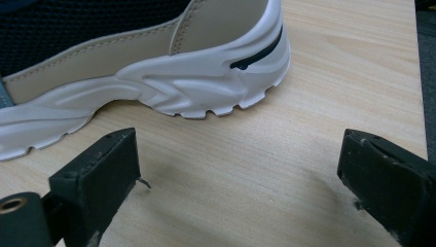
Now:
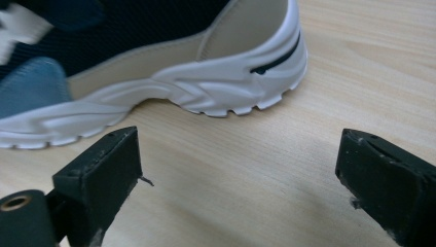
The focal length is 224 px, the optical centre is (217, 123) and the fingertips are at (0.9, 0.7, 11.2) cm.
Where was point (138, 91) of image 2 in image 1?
[101, 91]
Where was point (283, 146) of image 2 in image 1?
[269, 148]
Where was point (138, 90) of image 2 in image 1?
[101, 90]
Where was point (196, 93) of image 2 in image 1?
[170, 92]
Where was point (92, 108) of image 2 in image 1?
[43, 113]
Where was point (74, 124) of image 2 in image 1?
[22, 133]
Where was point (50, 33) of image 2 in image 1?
out of view
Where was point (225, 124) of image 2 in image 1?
[204, 126]
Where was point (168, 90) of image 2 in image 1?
[136, 89]
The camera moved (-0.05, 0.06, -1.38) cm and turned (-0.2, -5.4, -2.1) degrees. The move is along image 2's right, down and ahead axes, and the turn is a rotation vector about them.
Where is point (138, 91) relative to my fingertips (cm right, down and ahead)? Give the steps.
In image 1: (101, 91)
Lens distortion: small, but there's too little parallax to triangulate reliably
Estimated depth ≈ 12.3 cm
Right of the camera = (x - centre x) * depth / focal length = (138 - 217) * 12.3 / 224 = -4.3 cm
Down from the camera = (y - centre y) * depth / focal length = (91 - 123) * 12.3 / 224 = -1.8 cm
Offset = (right, down, depth) - fingertips = (-4.3, -1.8, 12.3) - (0.9, 0.7, 11.2) = (-5.2, -2.5, 1.1) cm
Is that point where the fingertips would close? no
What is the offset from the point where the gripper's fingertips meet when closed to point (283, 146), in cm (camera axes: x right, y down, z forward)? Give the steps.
In image 1: (269, 148)
Lens distortion: small
With the camera's turn undone = (269, 148) rotated by (0.2, 5.4, 2.1) degrees = (291, 150)
Parallax in x = 291 - 283 = 8 px, too small to triangulate
Estimated depth ≈ 12.4 cm
Right of the camera = (x - centre x) * depth / focal length = (283 - 217) * 12.4 / 224 = 3.7 cm
Down from the camera = (y - centre y) * depth / focal length = (146 - 123) * 12.4 / 224 = 1.3 cm
Offset = (right, down, depth) - fingertips = (3.7, 1.3, 12.4) - (0.9, 0.7, 11.2) = (2.8, 0.6, 1.2) cm
Is that point where the fingertips would close? maybe
